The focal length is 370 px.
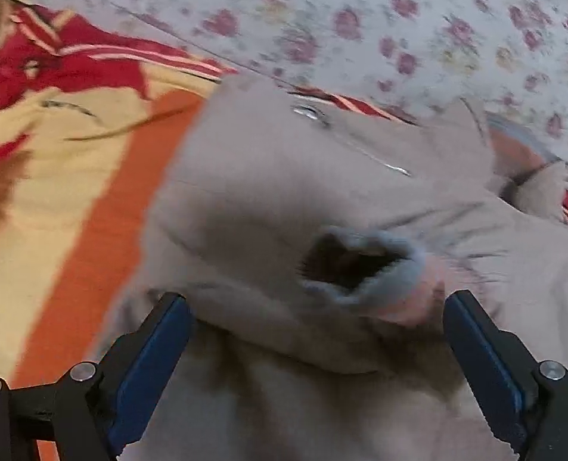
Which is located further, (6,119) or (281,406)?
(6,119)

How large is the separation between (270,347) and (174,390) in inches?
1.80

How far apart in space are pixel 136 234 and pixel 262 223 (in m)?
0.072

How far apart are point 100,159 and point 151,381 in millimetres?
177

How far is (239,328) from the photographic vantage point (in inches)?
5.86

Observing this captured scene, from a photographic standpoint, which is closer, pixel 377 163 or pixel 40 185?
pixel 40 185

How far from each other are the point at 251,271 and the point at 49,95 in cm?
22.4

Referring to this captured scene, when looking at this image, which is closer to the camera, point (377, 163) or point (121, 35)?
point (377, 163)

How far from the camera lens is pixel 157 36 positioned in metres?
0.297

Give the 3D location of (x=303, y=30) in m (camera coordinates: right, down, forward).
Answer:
(0.014, -0.176, 0.288)

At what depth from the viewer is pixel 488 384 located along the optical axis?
0.075 m

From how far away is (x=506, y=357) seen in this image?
7.4 cm

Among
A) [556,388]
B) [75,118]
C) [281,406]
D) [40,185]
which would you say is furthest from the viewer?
[75,118]

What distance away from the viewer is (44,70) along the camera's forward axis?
259mm

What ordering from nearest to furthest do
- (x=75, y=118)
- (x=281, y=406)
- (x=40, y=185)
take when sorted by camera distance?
(x=281, y=406) < (x=40, y=185) < (x=75, y=118)

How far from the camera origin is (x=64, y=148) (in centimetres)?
20.6

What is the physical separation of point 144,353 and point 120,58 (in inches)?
11.43

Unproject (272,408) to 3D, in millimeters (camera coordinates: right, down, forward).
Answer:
(-6, 74, 140)

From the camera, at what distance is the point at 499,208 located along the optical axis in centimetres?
23.5

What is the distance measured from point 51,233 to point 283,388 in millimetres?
147

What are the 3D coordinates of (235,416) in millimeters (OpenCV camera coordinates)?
(-22, 78, 139)

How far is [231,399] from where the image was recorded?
143mm

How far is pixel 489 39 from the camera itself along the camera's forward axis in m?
0.281
